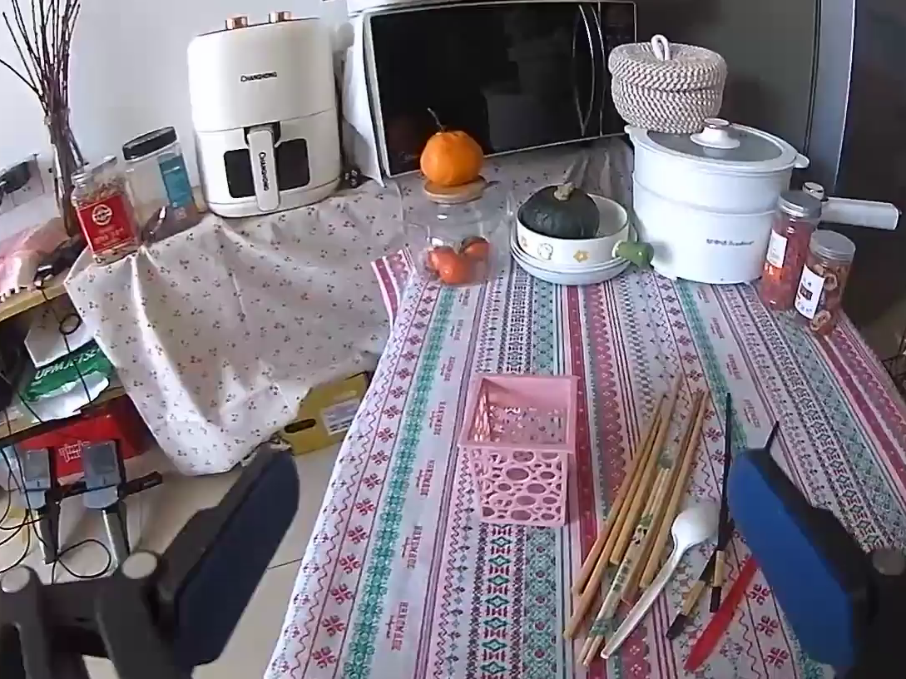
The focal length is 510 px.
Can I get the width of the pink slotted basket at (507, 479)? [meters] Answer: My estimate is 0.074 m.
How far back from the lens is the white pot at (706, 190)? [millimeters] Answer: Its depth is about 566 mm.
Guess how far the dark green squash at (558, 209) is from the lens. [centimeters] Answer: The depth is 63.6 cm.
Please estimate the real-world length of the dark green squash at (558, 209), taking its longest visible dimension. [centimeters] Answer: It's about 10.2 cm long.
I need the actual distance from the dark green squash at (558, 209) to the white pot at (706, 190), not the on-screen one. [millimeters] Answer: ~187 mm
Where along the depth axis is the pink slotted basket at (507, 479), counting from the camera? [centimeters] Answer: Roughly 34.8 cm from the viewpoint.
